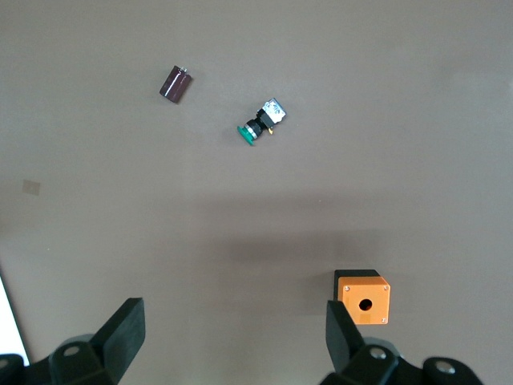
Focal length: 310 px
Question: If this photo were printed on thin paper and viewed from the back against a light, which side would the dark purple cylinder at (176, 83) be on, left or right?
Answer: Right.

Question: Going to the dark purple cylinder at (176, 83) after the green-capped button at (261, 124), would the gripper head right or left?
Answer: Left.

